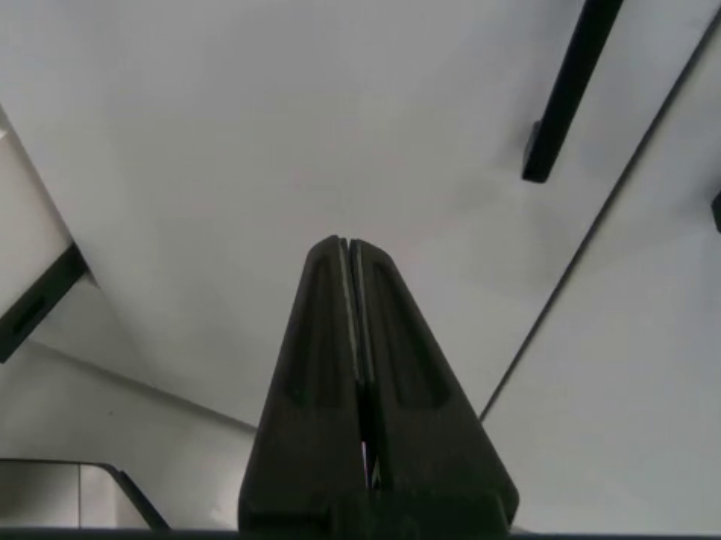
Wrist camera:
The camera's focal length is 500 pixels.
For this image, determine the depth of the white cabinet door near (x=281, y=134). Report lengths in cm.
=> 28.9
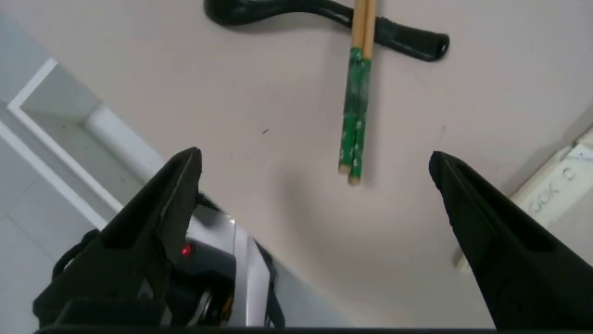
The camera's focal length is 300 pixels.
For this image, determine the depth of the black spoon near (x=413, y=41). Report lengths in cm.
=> 20.0
